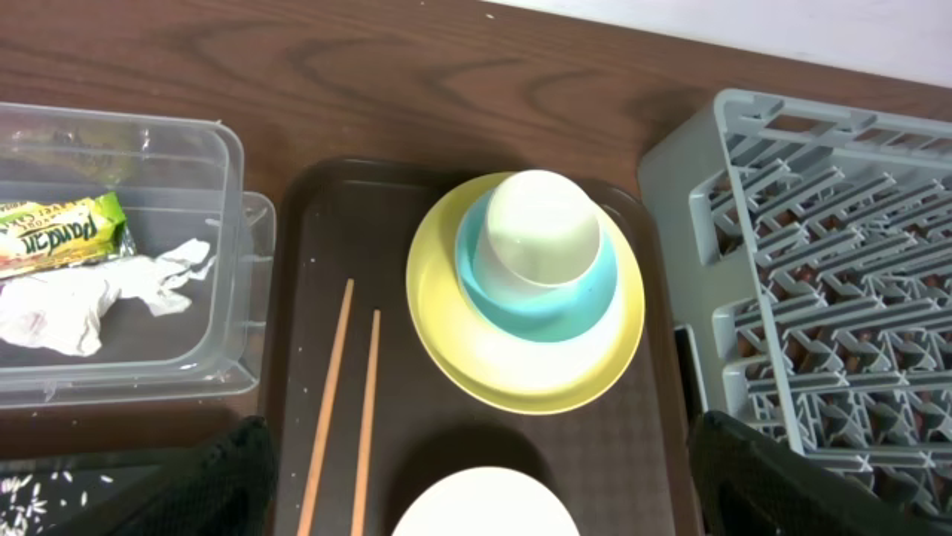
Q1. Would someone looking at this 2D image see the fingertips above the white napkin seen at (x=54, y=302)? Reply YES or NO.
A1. NO

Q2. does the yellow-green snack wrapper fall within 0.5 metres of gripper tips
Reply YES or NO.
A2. YES

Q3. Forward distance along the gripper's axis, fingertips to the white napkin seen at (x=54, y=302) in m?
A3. 0.162 metres

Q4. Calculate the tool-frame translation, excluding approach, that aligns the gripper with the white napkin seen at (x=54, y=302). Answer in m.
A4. 0.240 metres left, then 0.064 metres down

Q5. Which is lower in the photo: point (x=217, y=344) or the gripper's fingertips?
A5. the gripper's fingertips

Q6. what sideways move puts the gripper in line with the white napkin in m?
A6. 0.240 metres left

